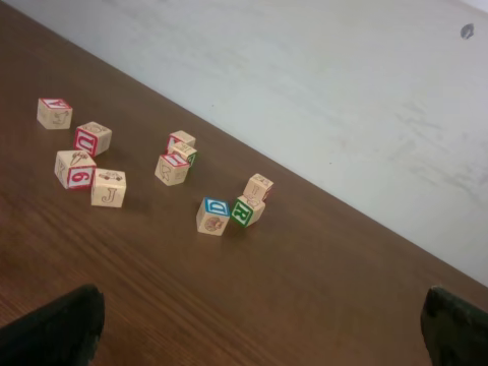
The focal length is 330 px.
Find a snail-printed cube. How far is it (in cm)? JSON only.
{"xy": [75, 167], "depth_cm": 34.5}
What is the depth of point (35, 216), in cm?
30.8
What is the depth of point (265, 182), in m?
0.491
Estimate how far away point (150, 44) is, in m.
0.683
